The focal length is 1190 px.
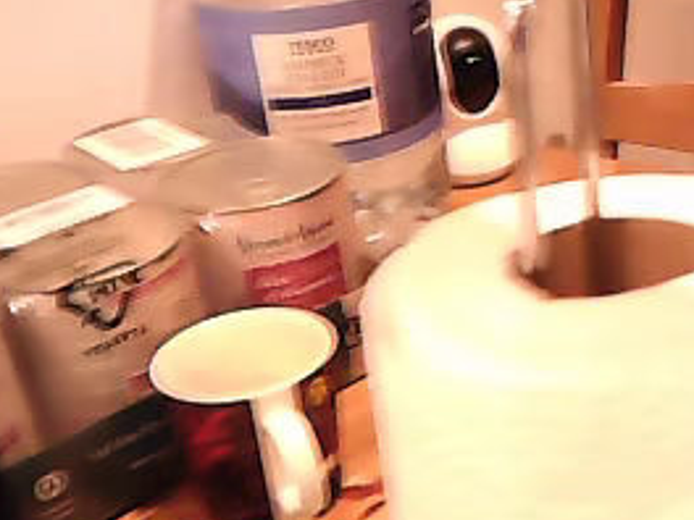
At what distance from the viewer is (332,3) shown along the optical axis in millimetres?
715

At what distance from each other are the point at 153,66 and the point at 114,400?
299mm

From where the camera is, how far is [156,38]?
0.790 metres

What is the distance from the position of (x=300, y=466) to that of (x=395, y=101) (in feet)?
1.040

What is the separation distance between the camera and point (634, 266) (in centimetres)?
26.3

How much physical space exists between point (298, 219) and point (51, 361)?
5.50 inches

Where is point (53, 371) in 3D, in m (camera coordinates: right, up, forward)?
(-0.134, -0.052, 0.554)

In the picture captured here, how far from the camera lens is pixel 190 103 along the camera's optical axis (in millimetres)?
817

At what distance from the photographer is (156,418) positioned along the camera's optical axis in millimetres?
574

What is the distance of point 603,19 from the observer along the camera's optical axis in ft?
3.180

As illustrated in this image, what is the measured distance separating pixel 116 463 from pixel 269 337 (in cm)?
9.6

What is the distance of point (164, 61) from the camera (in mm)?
796

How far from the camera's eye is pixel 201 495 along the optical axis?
1.812 feet

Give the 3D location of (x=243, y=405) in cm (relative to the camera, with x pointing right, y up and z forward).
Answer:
(-4.4, -6.2, 50.6)

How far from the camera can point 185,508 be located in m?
0.572

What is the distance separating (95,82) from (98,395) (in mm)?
273

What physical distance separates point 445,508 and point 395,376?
28 mm

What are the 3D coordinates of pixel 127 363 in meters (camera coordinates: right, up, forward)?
(-0.102, -0.049, 0.560)
